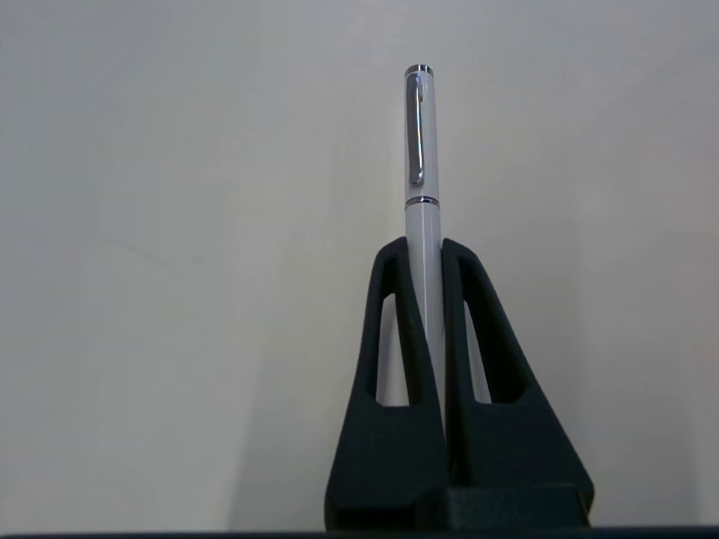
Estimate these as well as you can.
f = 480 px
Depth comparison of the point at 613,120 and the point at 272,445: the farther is the point at 613,120.
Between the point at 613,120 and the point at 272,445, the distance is one hundred forty-seven millimetres.
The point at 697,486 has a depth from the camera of one hundred fifteen millimetres.
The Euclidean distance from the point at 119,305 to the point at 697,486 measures one hundred sixty-six millimetres.
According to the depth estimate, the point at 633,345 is one hundred twenty-nine millimetres from the camera.
